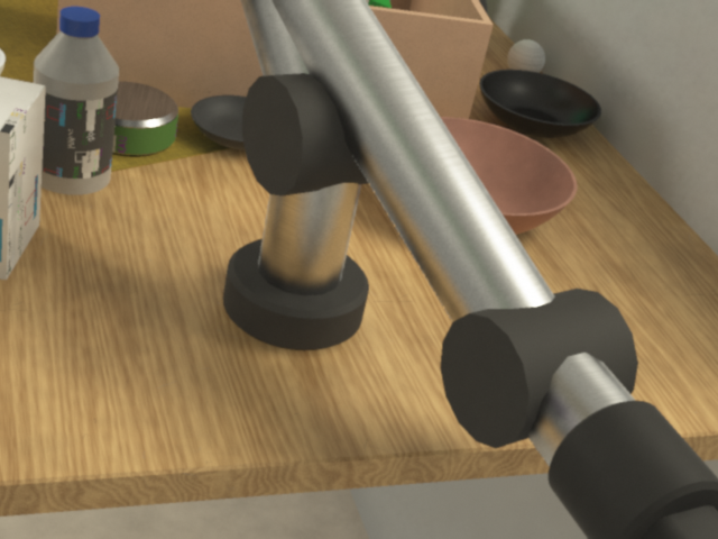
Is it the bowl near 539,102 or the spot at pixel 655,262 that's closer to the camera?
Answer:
spot at pixel 655,262
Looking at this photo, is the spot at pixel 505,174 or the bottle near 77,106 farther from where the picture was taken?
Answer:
spot at pixel 505,174
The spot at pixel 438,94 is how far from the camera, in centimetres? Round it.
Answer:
114
